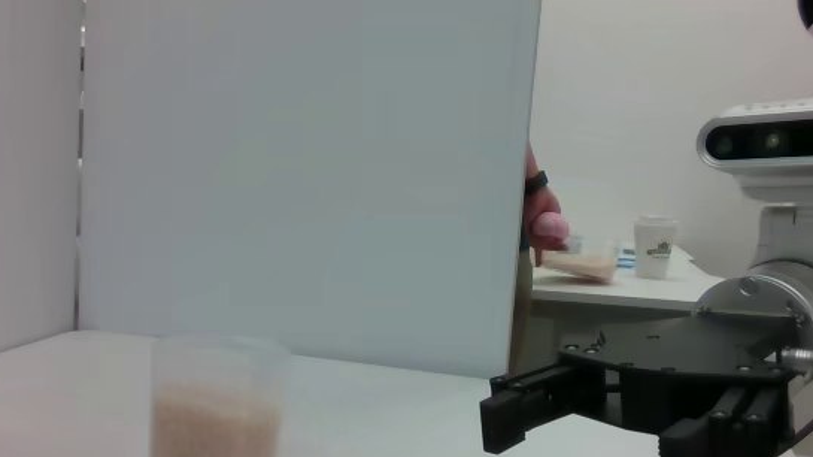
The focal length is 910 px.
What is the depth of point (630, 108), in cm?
168.8
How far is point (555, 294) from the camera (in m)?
1.32
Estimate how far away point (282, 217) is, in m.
0.78
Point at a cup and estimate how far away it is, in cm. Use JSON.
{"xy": [218, 386], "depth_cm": 43.7}
